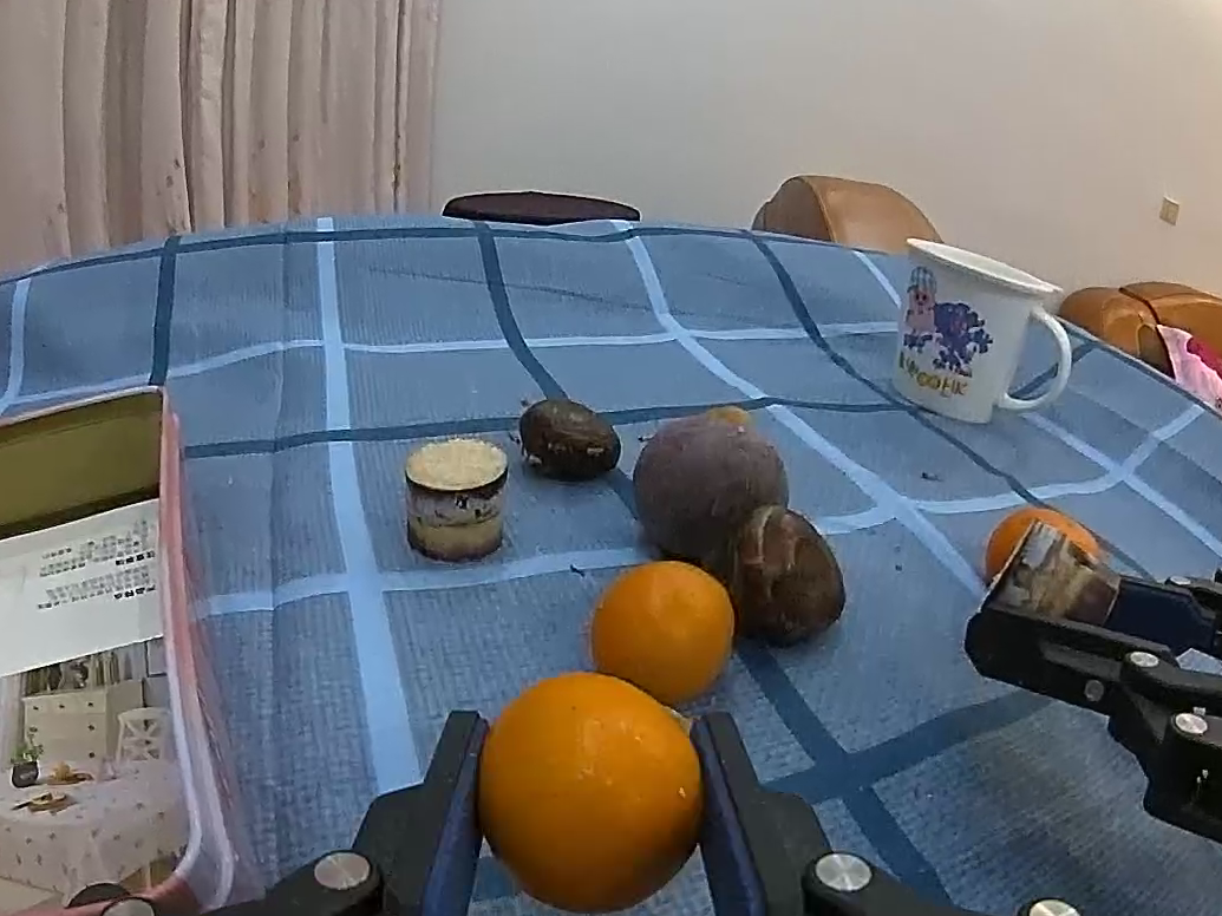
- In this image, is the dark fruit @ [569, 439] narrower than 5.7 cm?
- yes
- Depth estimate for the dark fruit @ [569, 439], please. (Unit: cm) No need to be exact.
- about 27 cm
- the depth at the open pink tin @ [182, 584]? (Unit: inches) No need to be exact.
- about 6 in
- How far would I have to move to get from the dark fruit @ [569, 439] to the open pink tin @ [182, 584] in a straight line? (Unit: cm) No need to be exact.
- about 16 cm
